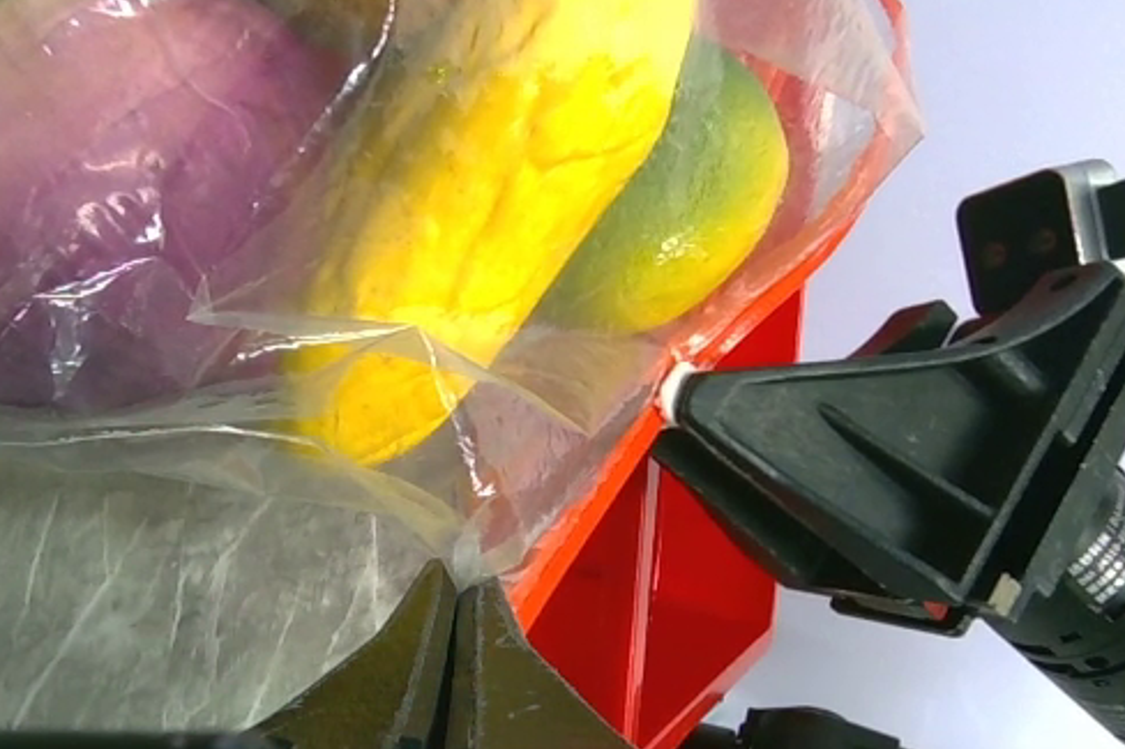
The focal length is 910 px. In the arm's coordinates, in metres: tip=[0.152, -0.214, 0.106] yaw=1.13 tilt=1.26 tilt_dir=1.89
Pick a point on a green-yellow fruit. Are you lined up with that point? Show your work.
Green-yellow fruit: at (697, 208)
Where the gripper would land if it went straight down: (57, 526)
Offset right in the picture: about 0.066 m
Offset up in the picture: about 0.068 m
Picture right, in the arm's axes = (cos(yaw), sin(yaw)) = (cos(1.13), sin(1.13)) = (0.427, 0.904)
Picture up, in the arm's axes = (-sin(yaw), cos(yaw)) = (-0.904, 0.427)
Move = offset right * picture right + offset up * picture up = 0.066 * (0.427, 0.904) + 0.068 * (-0.904, 0.427) = (-0.033, 0.089) m
New position = tip + move = (0.152, -0.214) + (-0.033, 0.089) = (0.119, -0.125) m
Length of the move = sqrt((-0.033)^2 + 0.089^2) = 0.095 m
Lined up (within 0.02 m)? 0.095 >= 0.02, so no
